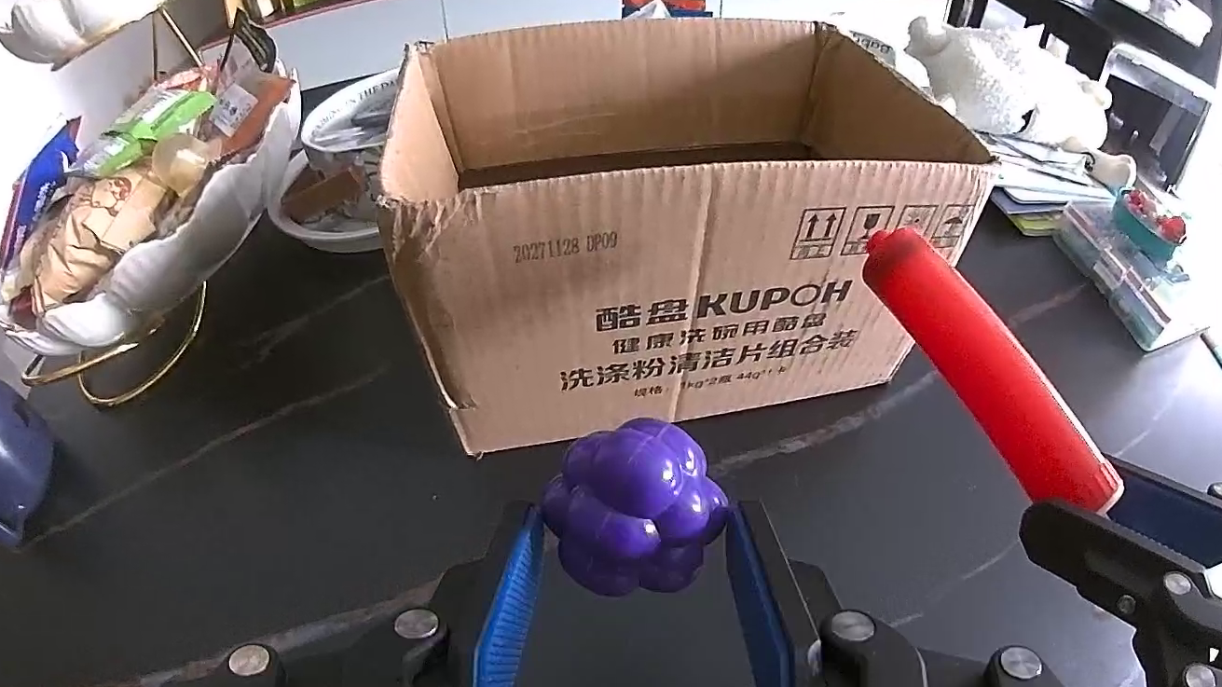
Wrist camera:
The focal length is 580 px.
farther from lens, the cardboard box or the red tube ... the cardboard box
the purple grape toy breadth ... 3.2 cm
